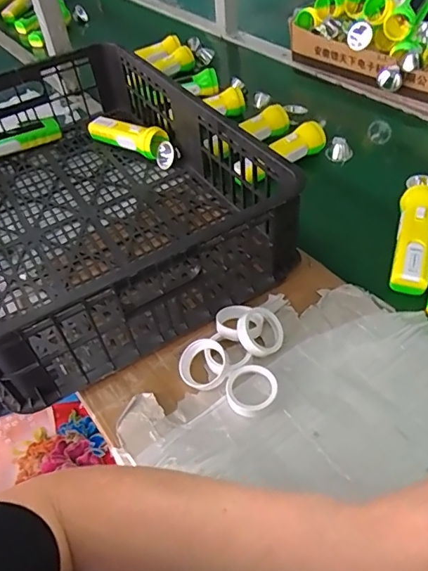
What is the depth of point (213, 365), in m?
0.49
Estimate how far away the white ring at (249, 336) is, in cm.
51.5
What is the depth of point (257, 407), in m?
0.48
